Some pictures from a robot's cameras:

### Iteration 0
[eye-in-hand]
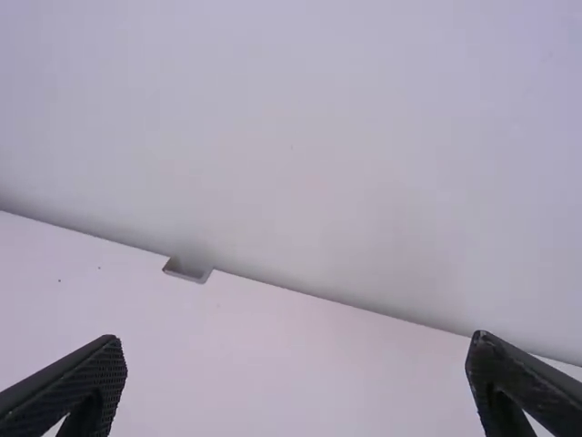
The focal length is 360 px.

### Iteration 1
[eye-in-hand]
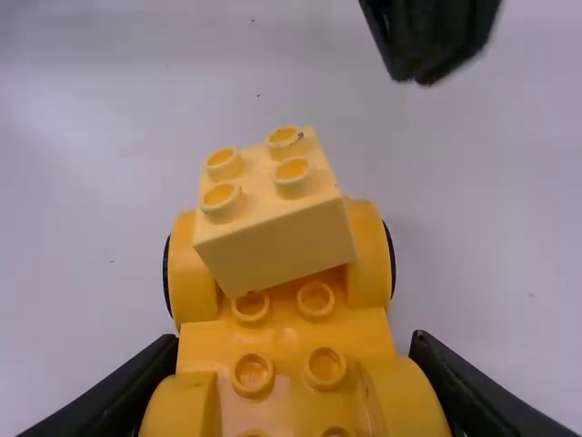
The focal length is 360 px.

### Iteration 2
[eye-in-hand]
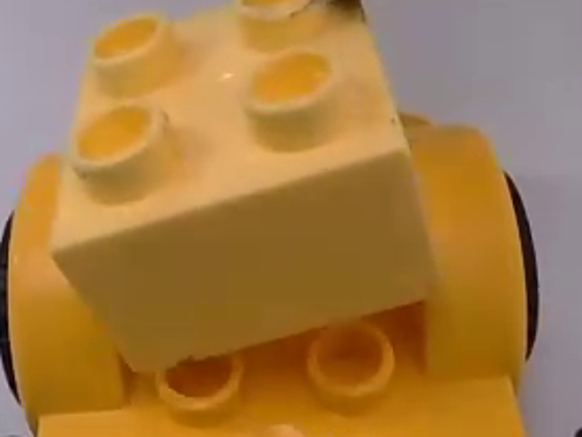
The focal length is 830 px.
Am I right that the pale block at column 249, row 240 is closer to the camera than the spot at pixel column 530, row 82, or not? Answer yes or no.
Yes

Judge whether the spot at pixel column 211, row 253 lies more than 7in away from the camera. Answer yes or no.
No

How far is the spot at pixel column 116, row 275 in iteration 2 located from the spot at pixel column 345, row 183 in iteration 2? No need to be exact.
1in

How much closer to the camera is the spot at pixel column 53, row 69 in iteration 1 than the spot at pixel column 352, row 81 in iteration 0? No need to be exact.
5in

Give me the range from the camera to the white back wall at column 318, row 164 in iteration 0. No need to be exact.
16in

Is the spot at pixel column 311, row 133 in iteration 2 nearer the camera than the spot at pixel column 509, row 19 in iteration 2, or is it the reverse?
The spot at pixel column 311, row 133 in iteration 2

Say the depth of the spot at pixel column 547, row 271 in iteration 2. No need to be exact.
5in

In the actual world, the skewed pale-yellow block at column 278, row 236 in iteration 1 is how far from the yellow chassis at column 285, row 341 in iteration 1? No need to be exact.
1in

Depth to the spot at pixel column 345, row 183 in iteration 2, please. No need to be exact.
3in

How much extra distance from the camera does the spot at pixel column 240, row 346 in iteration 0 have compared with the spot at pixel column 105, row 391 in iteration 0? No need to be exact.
13in

